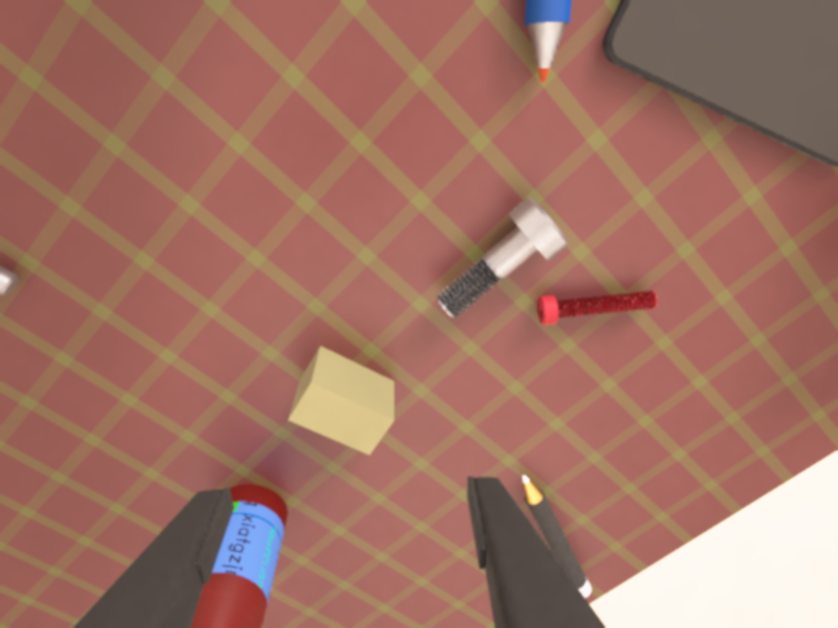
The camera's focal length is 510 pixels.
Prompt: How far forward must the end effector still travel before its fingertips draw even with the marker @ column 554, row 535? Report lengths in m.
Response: 0.126m

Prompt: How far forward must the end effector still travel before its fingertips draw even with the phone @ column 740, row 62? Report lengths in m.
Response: 0.138m

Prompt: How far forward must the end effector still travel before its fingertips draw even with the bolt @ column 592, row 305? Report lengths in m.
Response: 0.132m

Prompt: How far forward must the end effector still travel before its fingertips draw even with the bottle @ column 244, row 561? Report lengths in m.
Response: 0.085m

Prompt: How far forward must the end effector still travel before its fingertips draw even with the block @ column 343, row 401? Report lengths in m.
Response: 0.106m

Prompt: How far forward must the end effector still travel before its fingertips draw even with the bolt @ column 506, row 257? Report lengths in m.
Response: 0.122m

